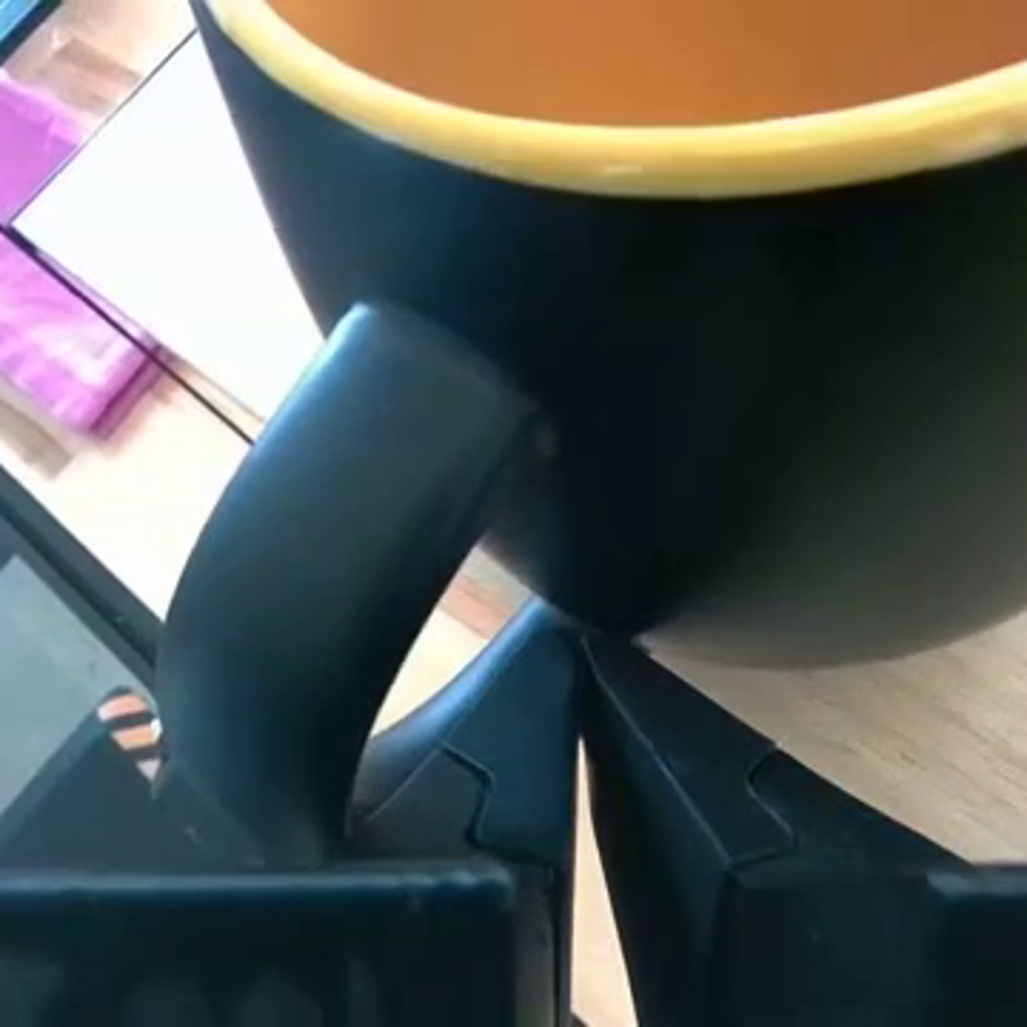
Question: Viewed in portrait after an anticlockwise quarter-turn, does the handle lie toward the bottom or top?
a: top b: bottom
Answer: b

Question: Which way should the black mug slide to reach the farther side edge of the photo, left or right?
a: left b: right
Answer: a

Question: If the arm must stay on the far side of the black mug from the handle, which side of the black mug should it be on, right or left?
a: right b: left
Answer: a

